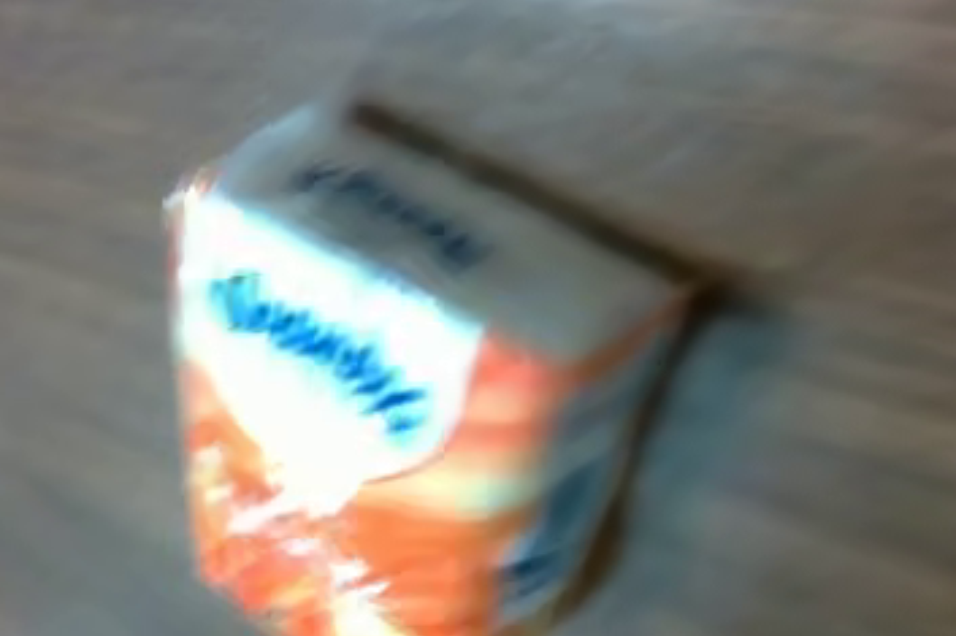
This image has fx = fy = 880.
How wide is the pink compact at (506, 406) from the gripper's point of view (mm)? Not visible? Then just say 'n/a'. n/a
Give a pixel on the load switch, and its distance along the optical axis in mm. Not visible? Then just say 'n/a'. n/a
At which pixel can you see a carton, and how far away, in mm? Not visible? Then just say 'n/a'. (410, 485), 93 millimeters
